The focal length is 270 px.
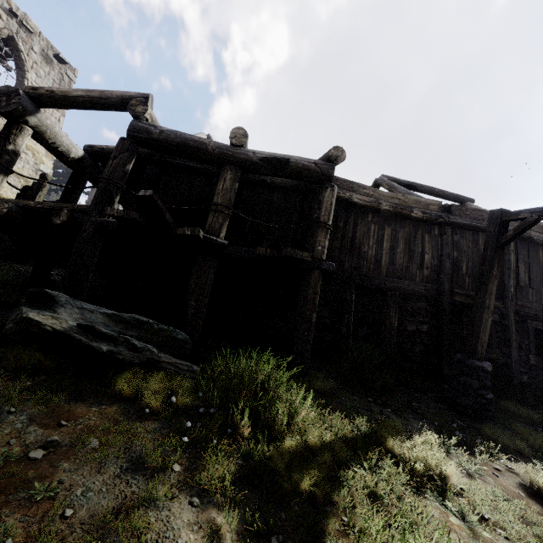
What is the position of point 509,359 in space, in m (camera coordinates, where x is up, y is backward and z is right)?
(-2.81, -8.70, 7.62)

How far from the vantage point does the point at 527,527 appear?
114 inches

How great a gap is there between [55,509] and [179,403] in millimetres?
1552

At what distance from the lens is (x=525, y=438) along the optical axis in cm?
536

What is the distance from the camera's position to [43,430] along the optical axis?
2467 mm

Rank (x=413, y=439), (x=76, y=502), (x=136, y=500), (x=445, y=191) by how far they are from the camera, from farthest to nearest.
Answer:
(x=445, y=191) > (x=413, y=439) > (x=136, y=500) > (x=76, y=502)

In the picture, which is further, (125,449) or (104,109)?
(104,109)

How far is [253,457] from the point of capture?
2.81m

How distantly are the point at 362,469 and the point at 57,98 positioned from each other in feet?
28.3

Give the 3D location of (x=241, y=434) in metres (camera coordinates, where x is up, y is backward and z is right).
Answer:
(-1.87, -3.11, -0.34)

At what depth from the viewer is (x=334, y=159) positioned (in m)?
6.21

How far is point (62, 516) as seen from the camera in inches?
69.5

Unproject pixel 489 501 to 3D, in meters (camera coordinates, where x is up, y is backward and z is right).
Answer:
(-2.62, -3.09, 2.48)

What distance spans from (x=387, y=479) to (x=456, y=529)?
2.21 ft

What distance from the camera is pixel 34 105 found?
18.8 ft

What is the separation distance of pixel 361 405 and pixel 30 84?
18.3m

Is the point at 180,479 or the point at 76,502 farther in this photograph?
the point at 180,479

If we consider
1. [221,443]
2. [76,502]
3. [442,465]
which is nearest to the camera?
[76,502]

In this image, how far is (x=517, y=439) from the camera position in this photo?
505 cm

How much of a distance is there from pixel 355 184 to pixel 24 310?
28.4ft

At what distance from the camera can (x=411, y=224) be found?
8945 mm

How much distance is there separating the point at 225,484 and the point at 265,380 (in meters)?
1.56

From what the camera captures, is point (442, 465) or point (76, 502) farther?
point (442, 465)
